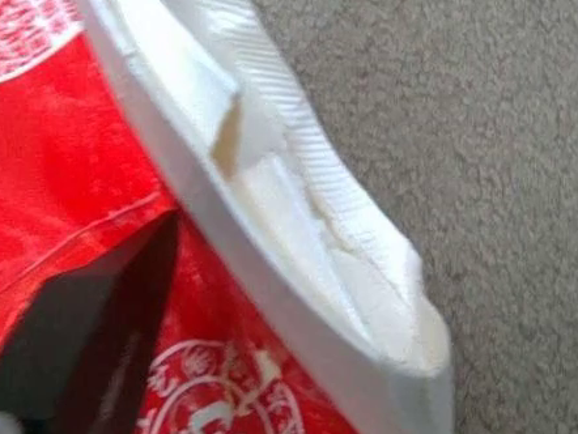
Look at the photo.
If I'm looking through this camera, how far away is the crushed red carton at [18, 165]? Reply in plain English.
The camera is separated from the crushed red carton at [18, 165] by 13.5 cm.
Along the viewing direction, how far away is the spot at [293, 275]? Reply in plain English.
Looking through the camera, the spot at [293, 275] is about 9.7 cm away.
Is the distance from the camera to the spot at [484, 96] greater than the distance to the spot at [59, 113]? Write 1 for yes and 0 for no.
1
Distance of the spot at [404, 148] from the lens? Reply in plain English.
The distance from the camera to the spot at [404, 148] is 16.7 cm.
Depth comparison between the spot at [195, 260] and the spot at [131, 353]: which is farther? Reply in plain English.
Of the spot at [195, 260] and the spot at [131, 353], the one with the larger depth is the spot at [195, 260].
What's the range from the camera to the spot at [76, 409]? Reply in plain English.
Measured from the camera, the spot at [76, 409] is 9.0 cm away.
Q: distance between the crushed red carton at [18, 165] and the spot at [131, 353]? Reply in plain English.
The Euclidean distance from the crushed red carton at [18, 165] to the spot at [131, 353] measures 4.6 cm.
